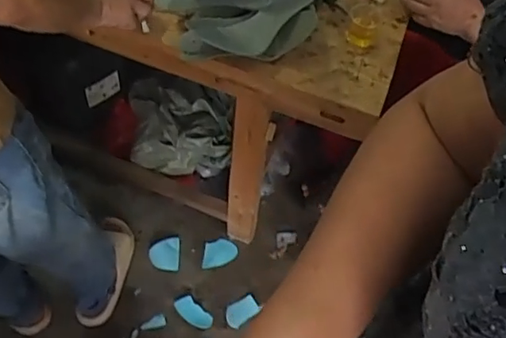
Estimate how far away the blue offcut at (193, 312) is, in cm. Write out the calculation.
Endpoints: (177, 298), (209, 328)
True size ≈ 10.8 cm
Size in pixels = √((209 − 177)² + (328 − 298)²) = 44 px
Focal length ≈ 520 px
Depth = focal length × true size / size in pixels = 520 × 10.8 / 44 = 127.6 cm
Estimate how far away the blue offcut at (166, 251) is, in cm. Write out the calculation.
Endpoints: (169, 236), (169, 271)
True size ≈ 9.3 cm
Size in pixels = 271 − 236 = 35 px
Depth = focal length × true size / size in pixels = 520 × 9.3 / 35 = 138.2 cm
